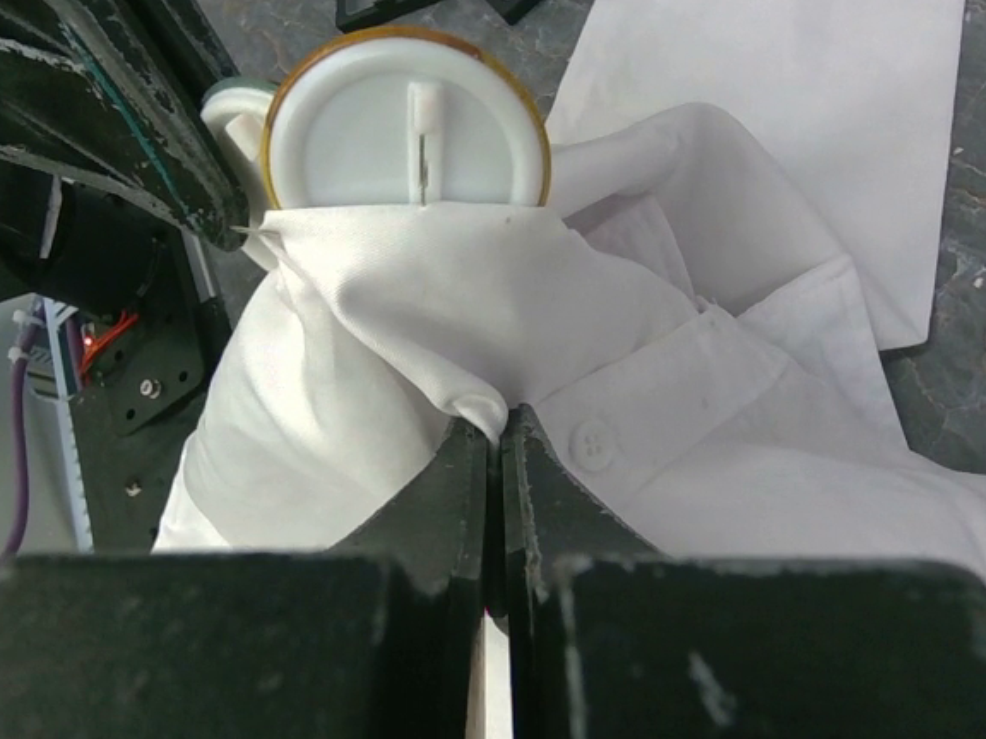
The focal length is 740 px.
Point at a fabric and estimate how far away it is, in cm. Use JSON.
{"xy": [774, 19], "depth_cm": 32.5}
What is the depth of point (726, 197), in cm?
24.4
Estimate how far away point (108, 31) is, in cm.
11.6
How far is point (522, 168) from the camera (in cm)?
11.3
